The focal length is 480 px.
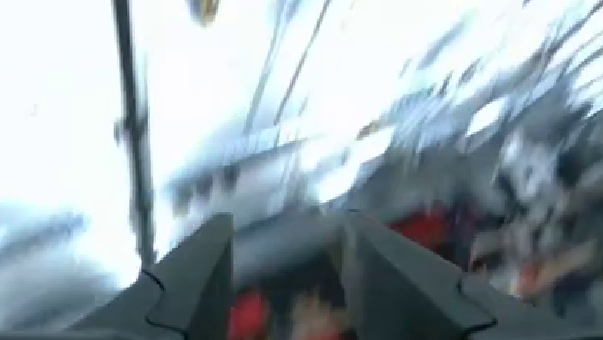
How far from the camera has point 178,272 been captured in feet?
0.236

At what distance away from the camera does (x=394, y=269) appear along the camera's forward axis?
3.11 inches

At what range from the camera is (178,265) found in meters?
0.075

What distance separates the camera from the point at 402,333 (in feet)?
0.253

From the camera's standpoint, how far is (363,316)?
0.302 feet
